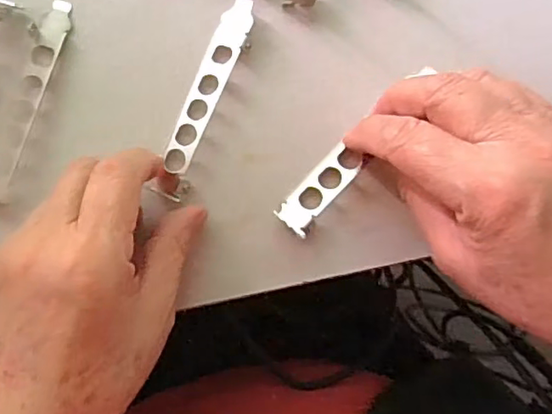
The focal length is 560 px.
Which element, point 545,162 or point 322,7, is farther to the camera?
point 322,7

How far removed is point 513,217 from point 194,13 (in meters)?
0.194

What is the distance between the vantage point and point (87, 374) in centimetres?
23.7

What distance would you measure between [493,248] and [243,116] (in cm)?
14.2

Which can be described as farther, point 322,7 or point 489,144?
point 322,7

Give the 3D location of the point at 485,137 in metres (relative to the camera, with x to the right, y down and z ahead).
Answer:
(0.088, -0.032, 0.257)

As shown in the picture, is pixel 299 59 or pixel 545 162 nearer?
pixel 545 162

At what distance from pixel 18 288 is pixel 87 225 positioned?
0.129 ft

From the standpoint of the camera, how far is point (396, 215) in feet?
1.067

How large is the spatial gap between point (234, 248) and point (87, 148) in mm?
99

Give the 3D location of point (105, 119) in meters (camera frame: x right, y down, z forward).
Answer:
(-0.097, -0.050, 0.307)

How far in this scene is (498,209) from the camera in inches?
9.66

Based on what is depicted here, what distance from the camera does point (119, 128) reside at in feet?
1.011

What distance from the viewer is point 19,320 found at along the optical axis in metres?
0.236

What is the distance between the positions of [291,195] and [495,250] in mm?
105

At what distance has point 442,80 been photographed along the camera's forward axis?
26.8 cm

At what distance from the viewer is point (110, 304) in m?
0.236

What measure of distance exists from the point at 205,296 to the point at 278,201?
0.065m

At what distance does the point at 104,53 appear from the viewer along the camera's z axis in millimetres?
307

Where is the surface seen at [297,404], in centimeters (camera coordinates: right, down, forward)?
(1.0, 12.0, 37.9)

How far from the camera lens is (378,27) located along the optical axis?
32.6 cm
